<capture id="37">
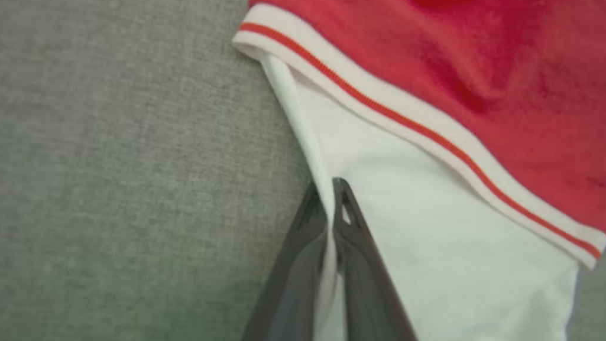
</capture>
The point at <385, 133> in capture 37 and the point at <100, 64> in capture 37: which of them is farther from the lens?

point at <385, 133> in capture 37

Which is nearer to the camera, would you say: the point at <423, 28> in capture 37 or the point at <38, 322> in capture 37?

point at <38, 322> in capture 37

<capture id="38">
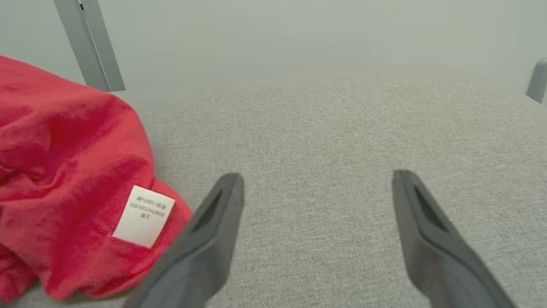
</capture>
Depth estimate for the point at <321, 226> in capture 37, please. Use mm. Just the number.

82

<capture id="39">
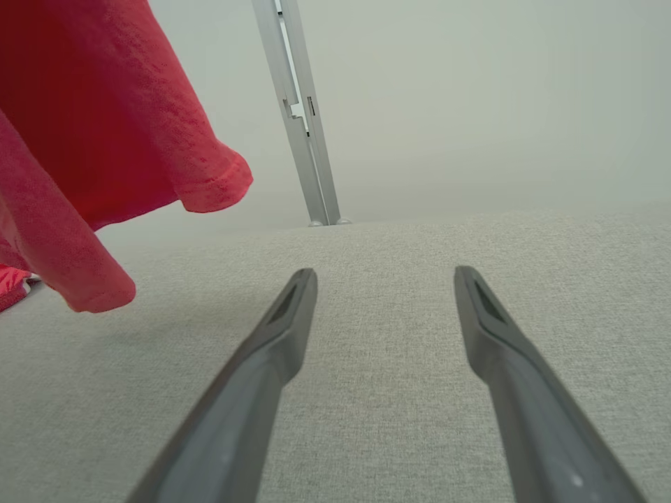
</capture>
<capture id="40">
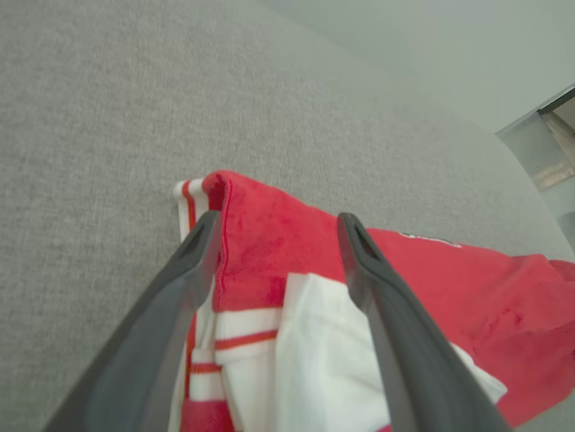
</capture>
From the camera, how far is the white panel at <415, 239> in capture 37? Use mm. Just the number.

103

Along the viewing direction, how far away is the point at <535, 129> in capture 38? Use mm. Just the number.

339

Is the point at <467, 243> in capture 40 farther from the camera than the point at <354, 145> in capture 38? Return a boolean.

false

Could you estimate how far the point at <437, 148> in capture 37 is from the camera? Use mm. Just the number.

109

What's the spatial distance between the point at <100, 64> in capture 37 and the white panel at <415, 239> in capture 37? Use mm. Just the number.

118

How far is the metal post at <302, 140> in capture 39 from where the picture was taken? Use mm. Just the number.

721

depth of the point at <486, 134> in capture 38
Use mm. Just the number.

333

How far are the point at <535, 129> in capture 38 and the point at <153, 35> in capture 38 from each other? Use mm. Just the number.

663

